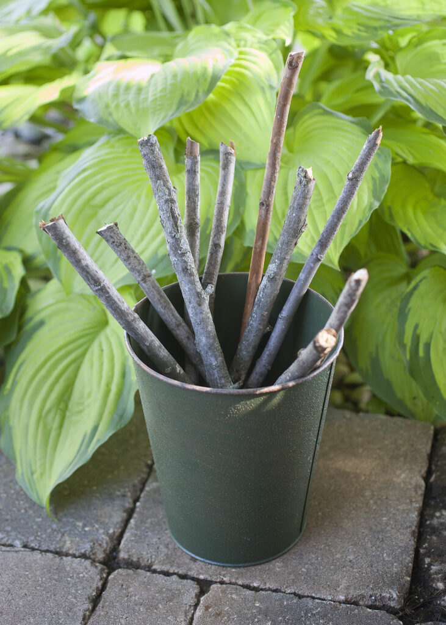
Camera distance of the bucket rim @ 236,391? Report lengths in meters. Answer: 0.751 m
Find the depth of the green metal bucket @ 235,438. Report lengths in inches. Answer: 31.2 in
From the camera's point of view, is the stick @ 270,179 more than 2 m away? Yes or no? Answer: no
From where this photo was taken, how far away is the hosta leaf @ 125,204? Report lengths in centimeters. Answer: 97.0 cm
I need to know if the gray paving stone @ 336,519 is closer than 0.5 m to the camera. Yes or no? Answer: no
